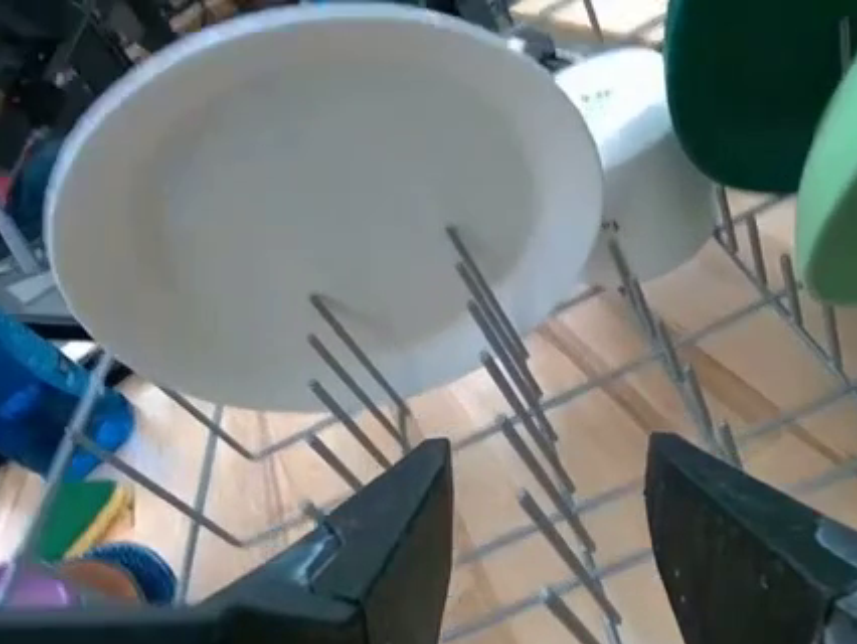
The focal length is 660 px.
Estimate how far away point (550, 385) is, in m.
0.410
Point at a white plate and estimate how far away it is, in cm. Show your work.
Location: (322, 131)
Endpoints: (48, 217), (601, 198)
Span in pixels = sqrt((601 - 48)^2 + (217 - 198)^2) = 553 px
True span ≈ 21.9 cm
Depth = focal length * true span / span in pixels = 660 * 21.9 / 553 = 26.1 cm
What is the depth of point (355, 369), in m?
0.368
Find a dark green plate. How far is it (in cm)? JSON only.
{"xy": [753, 49], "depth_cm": 25.1}
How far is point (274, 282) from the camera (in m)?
0.310
